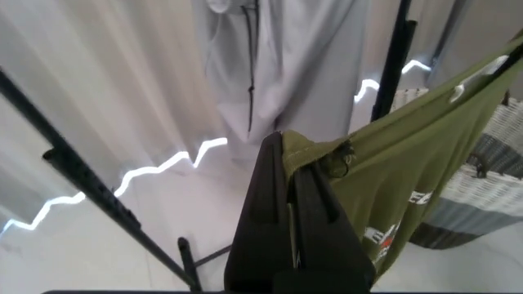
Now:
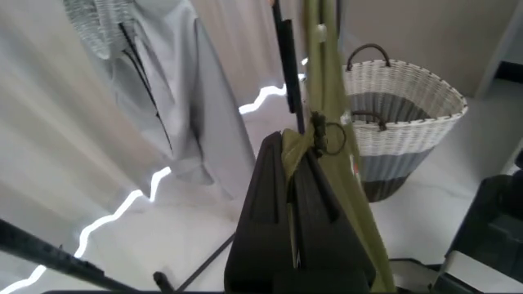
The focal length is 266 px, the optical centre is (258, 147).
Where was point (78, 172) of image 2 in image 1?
[139, 119]
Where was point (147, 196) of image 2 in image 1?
[192, 160]
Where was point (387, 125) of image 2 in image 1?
[489, 174]
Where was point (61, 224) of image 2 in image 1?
[111, 161]
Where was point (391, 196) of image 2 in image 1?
[451, 249]
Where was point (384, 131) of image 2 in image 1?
[481, 179]
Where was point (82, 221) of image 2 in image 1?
[128, 164]
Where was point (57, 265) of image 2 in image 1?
[105, 206]
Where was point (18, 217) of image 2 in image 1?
[79, 143]
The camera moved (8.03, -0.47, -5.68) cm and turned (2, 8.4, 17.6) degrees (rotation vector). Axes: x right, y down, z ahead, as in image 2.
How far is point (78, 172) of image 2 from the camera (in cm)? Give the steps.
Match in image 1: (139, 119)
Lens distortion: small
Corrected for the turn = (139, 119) rotated by (-2, -8.4, -17.6) degrees = (87, 173)
Parallax in x = 87 - 78 = 9 px, too small to triangulate
Depth ~ 108.6 cm
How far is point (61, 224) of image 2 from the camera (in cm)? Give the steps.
Match in image 1: (111, 161)
Lens distortion: small
Corrected for the turn = (111, 161) rotated by (-2, -8.4, -17.6) degrees = (69, 227)
Parallax in x = 69 - 61 = 8 px, too small to triangulate
Depth ~ 113.6 cm
